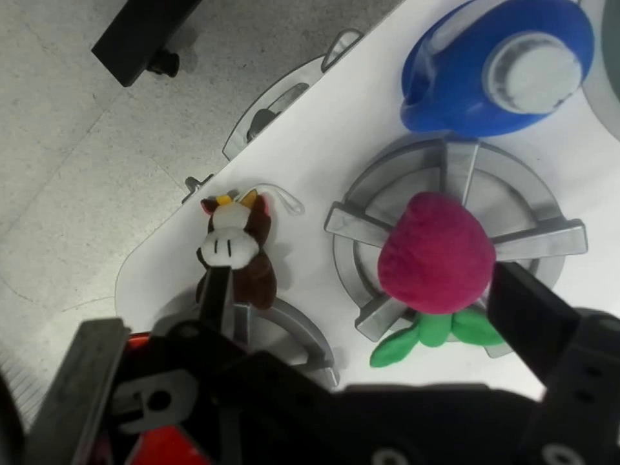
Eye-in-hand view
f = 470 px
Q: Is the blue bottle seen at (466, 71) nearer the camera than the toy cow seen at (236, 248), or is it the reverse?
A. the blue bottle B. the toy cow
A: A.
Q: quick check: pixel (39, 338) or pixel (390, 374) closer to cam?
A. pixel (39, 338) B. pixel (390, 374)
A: B.
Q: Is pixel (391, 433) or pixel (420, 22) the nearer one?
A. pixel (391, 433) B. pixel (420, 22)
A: A.
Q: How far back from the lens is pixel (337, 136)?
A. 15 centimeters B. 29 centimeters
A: B.
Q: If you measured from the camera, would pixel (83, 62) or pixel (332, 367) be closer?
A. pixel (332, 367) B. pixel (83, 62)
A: A.
